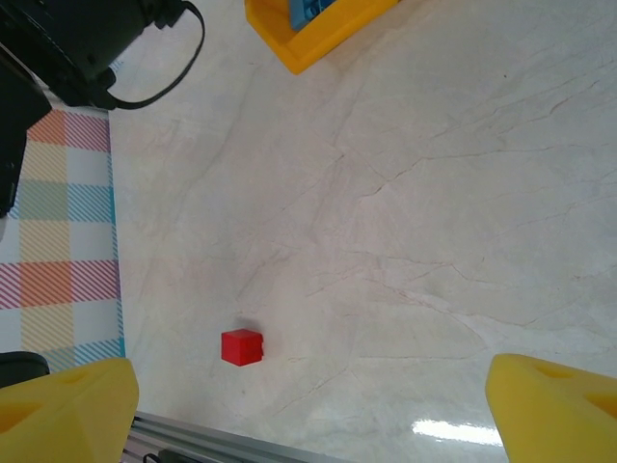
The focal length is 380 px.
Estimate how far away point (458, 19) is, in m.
0.281
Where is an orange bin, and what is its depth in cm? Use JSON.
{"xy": [305, 47], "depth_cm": 34.5}
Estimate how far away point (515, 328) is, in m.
0.251
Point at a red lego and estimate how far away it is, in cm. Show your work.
Pixel: (241, 344)
Edge pixels: (222, 347), (262, 347)
Apparent size = 262 - 222 = 40 px
Real size ≈ 4.8 cm
Distance = focal length * real size / apparent size = 380 * 4.8 / 40 = 45.6 cm
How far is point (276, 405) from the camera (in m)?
0.424
